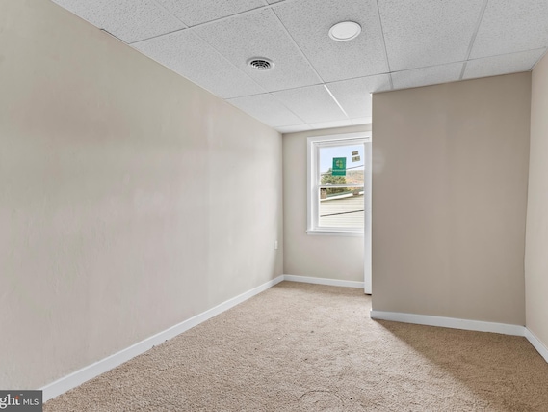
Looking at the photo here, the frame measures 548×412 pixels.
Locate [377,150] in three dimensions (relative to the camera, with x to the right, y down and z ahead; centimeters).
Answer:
(111, -60, 323)

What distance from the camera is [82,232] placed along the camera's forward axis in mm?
2068

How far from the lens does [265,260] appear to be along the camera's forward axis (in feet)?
14.6

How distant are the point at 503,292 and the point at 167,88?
3.60m

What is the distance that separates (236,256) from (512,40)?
10.7 feet

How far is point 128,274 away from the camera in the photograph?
2.38 meters

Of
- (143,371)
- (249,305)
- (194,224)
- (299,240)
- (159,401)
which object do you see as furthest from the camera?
(299,240)

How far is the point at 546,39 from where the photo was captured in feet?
7.03

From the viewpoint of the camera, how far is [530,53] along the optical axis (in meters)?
2.36

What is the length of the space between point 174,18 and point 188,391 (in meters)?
2.42

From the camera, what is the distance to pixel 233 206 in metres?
3.71

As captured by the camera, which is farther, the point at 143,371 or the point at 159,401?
the point at 143,371

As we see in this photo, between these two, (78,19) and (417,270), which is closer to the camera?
(78,19)

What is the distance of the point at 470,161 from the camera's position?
9.45ft

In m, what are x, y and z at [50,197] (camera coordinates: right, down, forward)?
(-1.36, -0.05, 1.90)

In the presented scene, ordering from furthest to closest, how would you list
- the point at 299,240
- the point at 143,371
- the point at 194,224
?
the point at 299,240, the point at 194,224, the point at 143,371

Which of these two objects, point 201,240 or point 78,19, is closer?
point 78,19

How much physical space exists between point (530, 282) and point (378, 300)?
1338 millimetres

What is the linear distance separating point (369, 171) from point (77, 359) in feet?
12.1

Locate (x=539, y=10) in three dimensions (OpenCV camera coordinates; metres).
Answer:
(1.66, -1.22, 1.84)

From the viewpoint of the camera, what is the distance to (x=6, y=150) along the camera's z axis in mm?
1710

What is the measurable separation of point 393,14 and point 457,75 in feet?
4.25

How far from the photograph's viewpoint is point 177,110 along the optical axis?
2862mm
